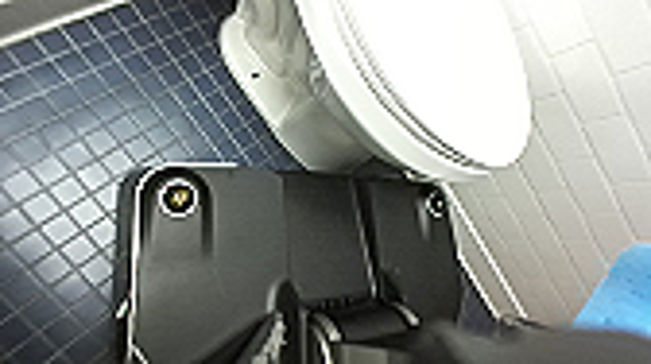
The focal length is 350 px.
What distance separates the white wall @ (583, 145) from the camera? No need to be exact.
29 inches

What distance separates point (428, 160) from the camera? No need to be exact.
23 inches

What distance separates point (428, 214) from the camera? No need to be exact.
30 inches

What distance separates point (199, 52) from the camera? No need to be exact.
33 inches

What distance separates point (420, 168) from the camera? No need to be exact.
24 inches

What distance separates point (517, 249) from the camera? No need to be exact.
42 inches

